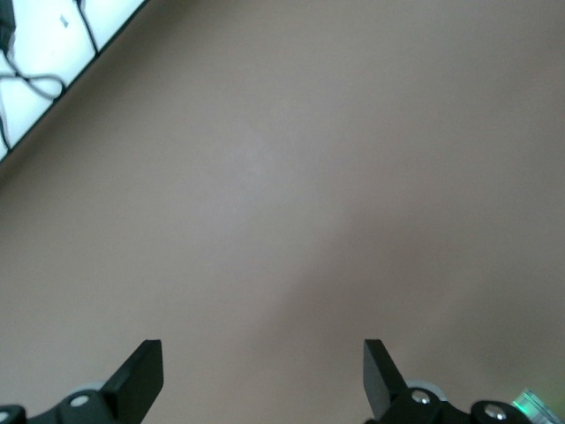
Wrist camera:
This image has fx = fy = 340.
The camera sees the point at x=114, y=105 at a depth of 56.6cm.
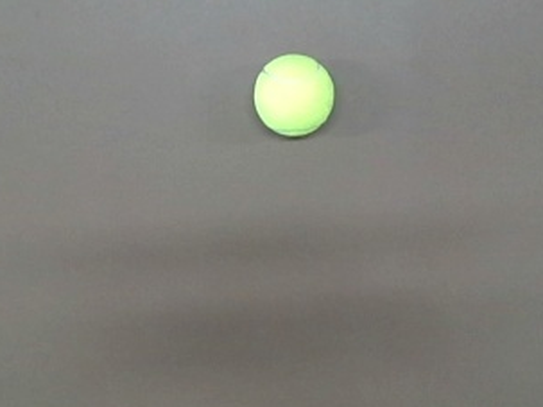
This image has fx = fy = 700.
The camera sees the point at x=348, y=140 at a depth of 59.6cm.
